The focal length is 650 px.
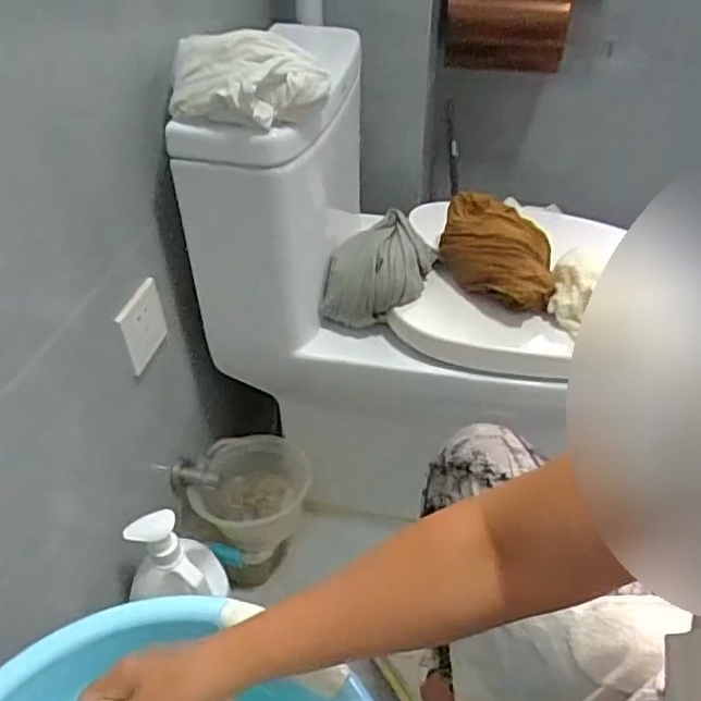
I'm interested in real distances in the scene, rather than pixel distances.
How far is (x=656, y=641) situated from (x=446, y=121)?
3.470 feet

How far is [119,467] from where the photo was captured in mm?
917

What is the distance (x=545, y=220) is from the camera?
101.1 centimetres

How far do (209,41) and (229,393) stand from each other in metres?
0.472

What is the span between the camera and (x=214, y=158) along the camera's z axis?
0.700 metres

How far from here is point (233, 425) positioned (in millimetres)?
978

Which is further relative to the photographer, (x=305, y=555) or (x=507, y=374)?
(x=305, y=555)

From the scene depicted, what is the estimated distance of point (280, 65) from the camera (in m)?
0.657

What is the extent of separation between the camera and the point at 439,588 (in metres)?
0.409

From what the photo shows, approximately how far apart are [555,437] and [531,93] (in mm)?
729

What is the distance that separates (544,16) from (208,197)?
0.723 metres

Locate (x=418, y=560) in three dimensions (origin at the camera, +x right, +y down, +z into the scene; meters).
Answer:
(0.043, 0.133, 0.414)

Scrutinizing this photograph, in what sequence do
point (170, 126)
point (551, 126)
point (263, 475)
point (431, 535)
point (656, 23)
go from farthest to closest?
1. point (551, 126)
2. point (656, 23)
3. point (263, 475)
4. point (170, 126)
5. point (431, 535)

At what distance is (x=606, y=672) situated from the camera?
20.33 inches

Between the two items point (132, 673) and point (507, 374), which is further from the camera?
point (507, 374)

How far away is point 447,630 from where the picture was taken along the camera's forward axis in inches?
16.46

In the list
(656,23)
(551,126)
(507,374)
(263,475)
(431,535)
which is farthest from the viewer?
(551,126)

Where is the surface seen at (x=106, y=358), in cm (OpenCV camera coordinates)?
(-30.5, 1.0, 81.4)

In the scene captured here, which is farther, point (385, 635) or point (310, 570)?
point (310, 570)

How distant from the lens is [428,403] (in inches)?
35.28

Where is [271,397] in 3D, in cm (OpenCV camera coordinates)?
(-11.9, 7.1, 98.2)

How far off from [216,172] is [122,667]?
485 millimetres

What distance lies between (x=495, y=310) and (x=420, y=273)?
0.364 feet
